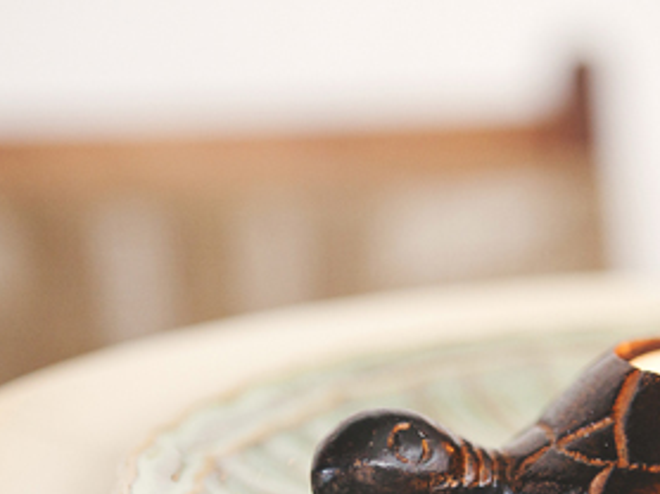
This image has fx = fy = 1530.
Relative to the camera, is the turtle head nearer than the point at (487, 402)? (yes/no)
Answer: Yes.
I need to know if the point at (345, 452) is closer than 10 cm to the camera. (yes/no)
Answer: No.
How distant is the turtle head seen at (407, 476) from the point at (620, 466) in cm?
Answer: 3.3
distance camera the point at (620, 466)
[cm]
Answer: 23.3
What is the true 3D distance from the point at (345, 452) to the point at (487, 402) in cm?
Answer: 10.6
